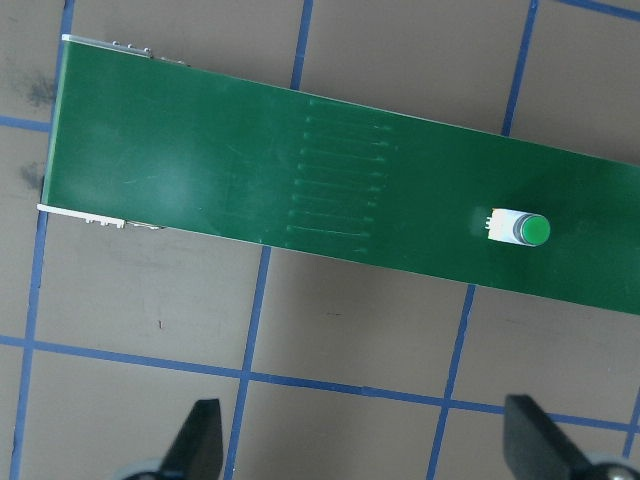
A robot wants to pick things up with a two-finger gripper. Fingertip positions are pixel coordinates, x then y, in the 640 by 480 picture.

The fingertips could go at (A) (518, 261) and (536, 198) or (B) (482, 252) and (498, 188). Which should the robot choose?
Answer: A

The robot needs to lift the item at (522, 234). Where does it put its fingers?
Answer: [[510, 253], [519, 201]]

